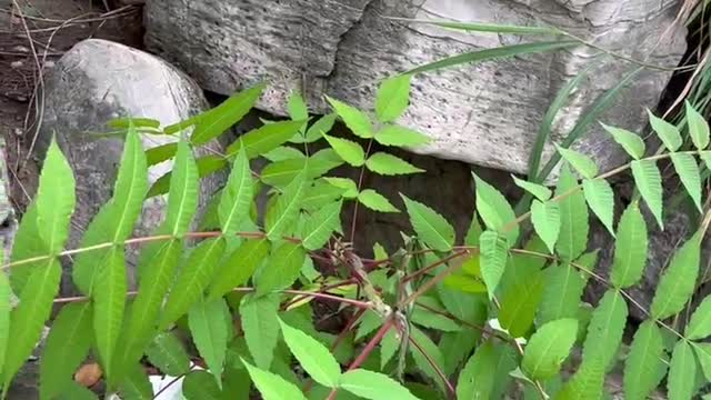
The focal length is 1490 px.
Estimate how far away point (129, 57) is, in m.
1.700
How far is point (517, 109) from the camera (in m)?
1.621
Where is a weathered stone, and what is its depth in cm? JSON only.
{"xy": [104, 100], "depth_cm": 167.5}
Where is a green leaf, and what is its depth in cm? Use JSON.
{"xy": [494, 53], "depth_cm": 144.7}
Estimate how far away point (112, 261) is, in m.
0.993
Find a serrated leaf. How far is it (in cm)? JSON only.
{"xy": [109, 307], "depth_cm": 98.8}
